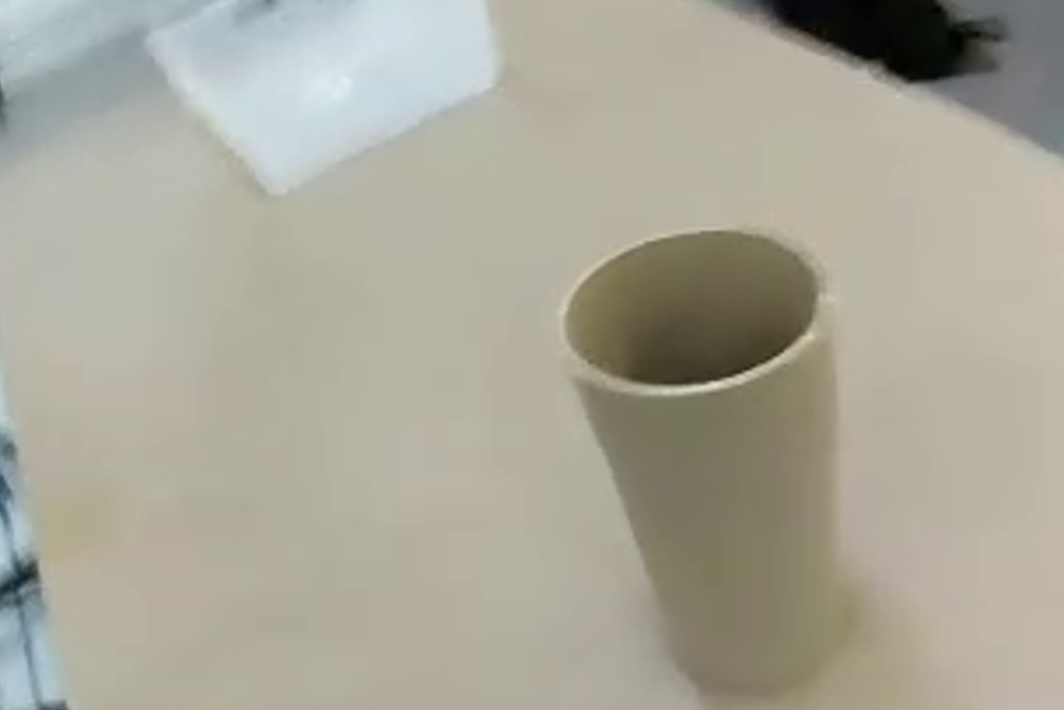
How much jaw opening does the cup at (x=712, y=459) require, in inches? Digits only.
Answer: 2.9
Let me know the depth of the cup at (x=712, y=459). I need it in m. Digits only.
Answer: 0.373
